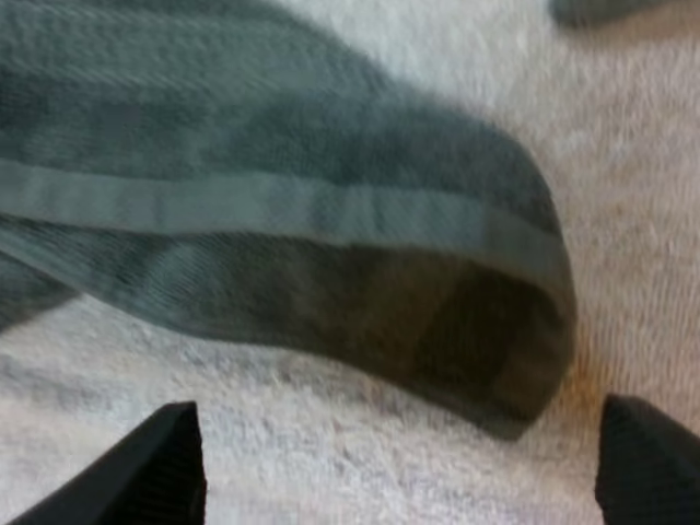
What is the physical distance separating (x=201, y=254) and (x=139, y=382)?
0.327 ft

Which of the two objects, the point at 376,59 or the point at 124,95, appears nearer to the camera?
the point at 124,95

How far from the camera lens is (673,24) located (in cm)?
22.6

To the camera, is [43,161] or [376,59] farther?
[376,59]

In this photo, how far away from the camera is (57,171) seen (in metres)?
0.171

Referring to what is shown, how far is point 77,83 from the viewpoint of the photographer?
0.172 metres

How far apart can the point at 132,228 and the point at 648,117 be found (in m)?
0.171

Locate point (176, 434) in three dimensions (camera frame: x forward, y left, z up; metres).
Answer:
(0.074, 0.020, -0.018)

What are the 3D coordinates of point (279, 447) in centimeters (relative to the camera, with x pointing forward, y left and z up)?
(24.5, 2.9, -6.4)

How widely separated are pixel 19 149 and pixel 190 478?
0.424ft

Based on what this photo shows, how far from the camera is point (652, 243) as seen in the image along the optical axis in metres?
0.229

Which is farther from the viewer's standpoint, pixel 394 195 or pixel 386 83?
pixel 386 83

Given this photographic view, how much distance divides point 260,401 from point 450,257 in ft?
0.366

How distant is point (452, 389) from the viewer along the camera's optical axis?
0.216 m

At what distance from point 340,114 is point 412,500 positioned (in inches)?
5.67

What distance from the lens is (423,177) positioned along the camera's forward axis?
167 mm

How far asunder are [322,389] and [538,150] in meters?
0.114

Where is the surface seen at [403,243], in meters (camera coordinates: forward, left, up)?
(0.165, -0.011, 0.007)

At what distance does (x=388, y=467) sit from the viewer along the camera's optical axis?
0.792 ft

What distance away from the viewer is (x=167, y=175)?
170 millimetres

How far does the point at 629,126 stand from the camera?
228 mm
